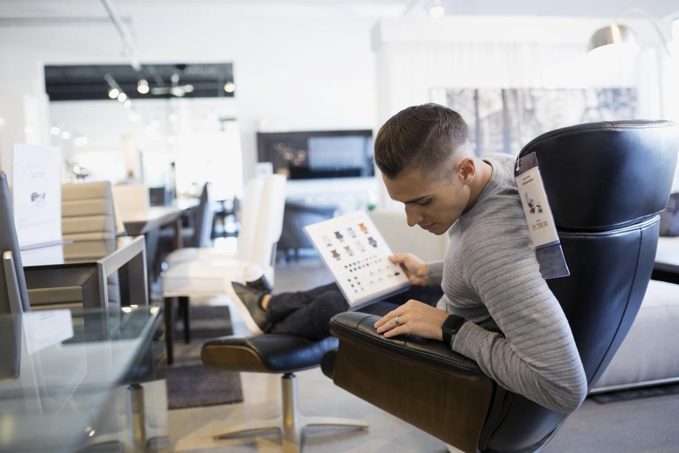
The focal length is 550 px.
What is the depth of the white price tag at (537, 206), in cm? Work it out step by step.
Edges: (527, 169), (546, 244)
Actual size ~ 13.7 cm
Size in the image = sqrt((546 - 527)**2 + (244 - 169)**2) = 77 px
Distance from the camera = focal length * actual size / size in the image = 550 * 13.7 / 77 = 97.9 cm
